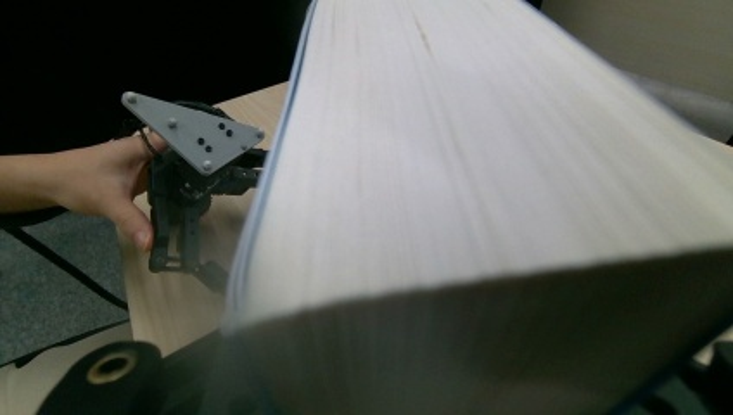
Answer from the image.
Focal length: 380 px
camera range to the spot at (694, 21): 131 cm
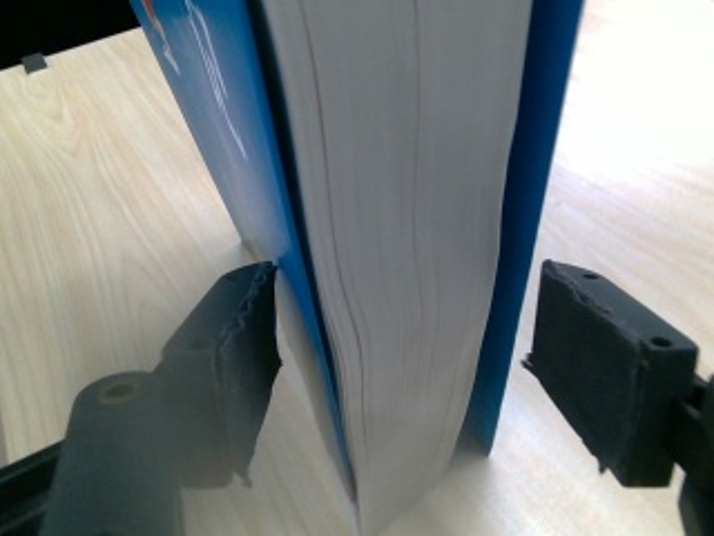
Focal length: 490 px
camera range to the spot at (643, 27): 40 cm
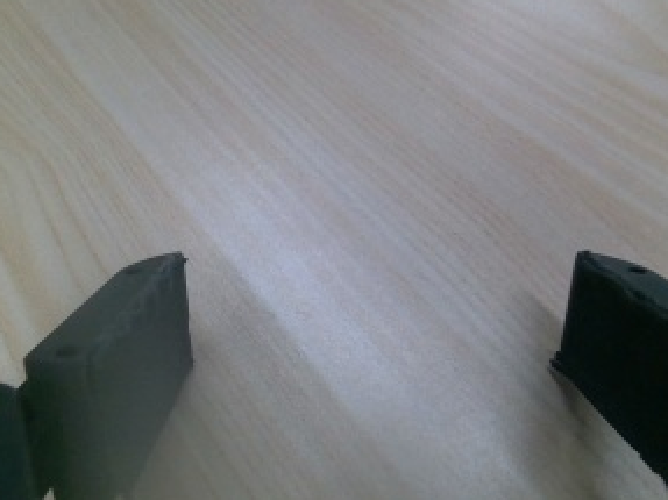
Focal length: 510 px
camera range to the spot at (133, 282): 8 cm
